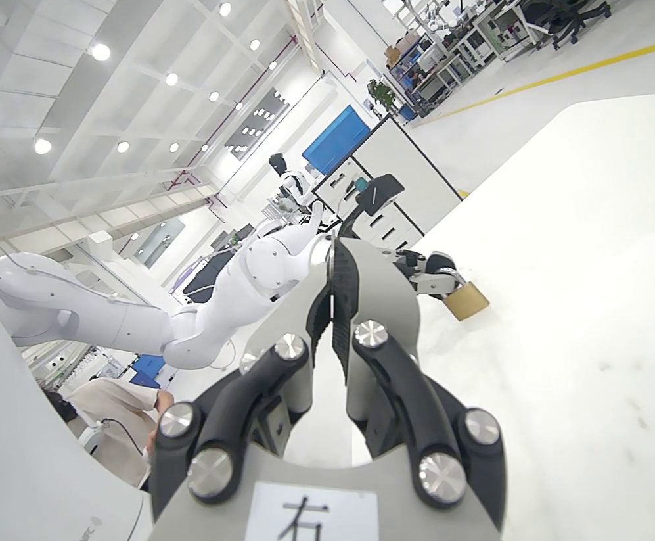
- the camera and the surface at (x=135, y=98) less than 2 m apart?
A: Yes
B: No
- B
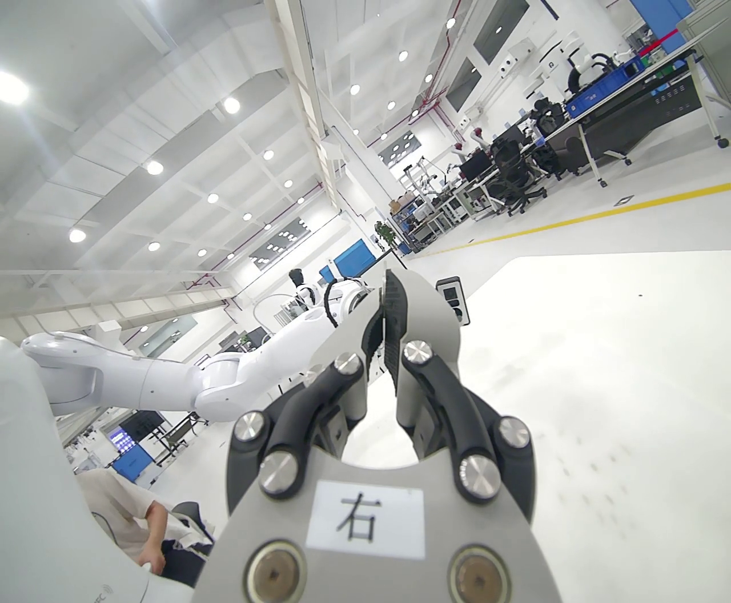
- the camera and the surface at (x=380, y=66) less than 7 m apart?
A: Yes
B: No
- A
